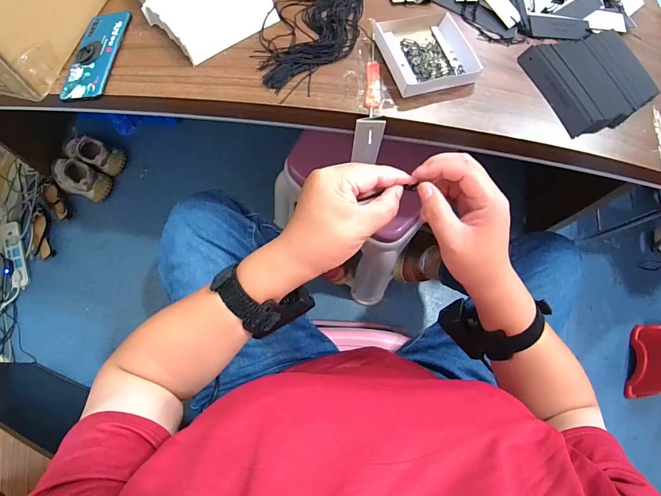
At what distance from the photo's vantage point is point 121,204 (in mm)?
1154

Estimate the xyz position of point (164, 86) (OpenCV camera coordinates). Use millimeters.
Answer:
(-200, -195, 420)

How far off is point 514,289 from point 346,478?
212 millimetres

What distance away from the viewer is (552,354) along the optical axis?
0.33 meters

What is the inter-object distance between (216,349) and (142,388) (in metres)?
0.07

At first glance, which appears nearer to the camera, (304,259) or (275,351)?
(304,259)

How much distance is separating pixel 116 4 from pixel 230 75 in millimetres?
268

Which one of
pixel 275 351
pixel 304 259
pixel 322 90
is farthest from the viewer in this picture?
pixel 275 351

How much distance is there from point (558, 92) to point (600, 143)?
0.09 metres

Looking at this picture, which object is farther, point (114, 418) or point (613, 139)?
point (613, 139)

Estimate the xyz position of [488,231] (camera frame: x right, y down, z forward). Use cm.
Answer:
(12.7, -1.0, 29.9)

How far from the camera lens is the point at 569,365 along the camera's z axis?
0.33 meters

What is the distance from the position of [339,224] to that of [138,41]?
0.40 m

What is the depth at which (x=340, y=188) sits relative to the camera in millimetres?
293

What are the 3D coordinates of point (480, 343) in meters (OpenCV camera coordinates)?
(0.153, 0.100, 0.371)

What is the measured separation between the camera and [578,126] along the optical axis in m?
0.41

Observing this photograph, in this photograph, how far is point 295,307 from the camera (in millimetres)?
366

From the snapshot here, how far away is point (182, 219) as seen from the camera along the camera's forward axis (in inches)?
21.24

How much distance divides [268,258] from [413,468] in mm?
194

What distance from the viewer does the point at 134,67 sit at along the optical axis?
42.8 cm

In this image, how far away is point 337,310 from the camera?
1114mm

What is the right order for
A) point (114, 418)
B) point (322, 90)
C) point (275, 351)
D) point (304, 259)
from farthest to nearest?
point (275, 351)
point (322, 90)
point (304, 259)
point (114, 418)

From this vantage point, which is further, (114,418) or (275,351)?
(275,351)
